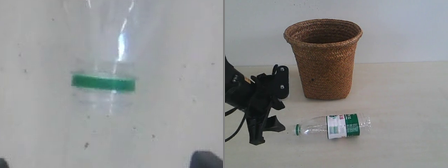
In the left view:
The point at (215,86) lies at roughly 0.223 m from the camera.
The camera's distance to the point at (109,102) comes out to 0.236 m.
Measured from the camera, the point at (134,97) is 0.232 m away.
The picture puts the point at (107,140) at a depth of 0.235 m.
